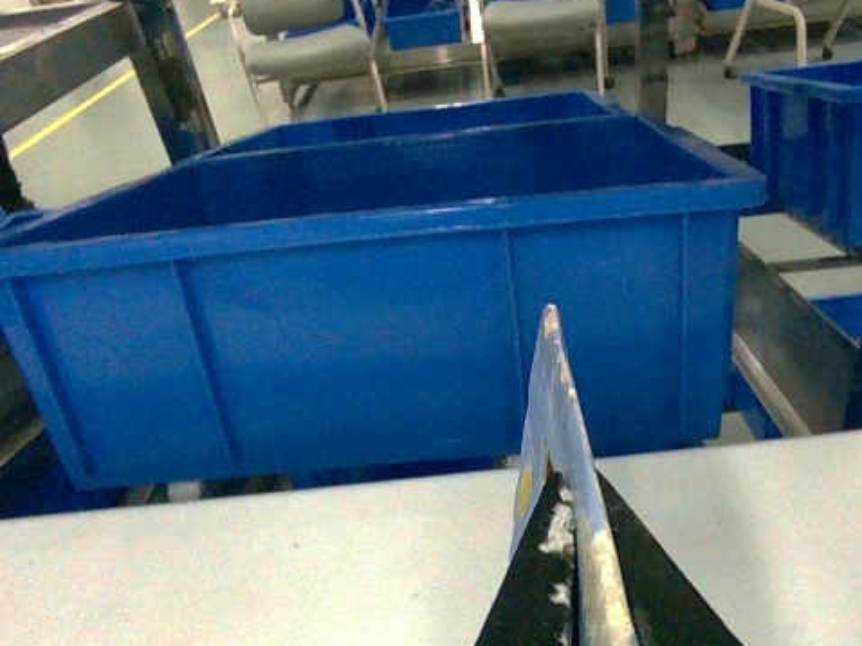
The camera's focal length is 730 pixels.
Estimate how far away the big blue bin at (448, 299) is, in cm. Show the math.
True span: about 43.4 cm
Edges: (10, 340), (732, 274)
Span in the image = sqrt((732 - 10)^2 + (340 - 274)^2) = 725 px
Depth = focal length * true span / span in the image = 730 * 43.4 / 725 = 43.7 cm
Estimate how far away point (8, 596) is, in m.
0.357
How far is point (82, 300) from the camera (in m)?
0.425
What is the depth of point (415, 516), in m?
0.372
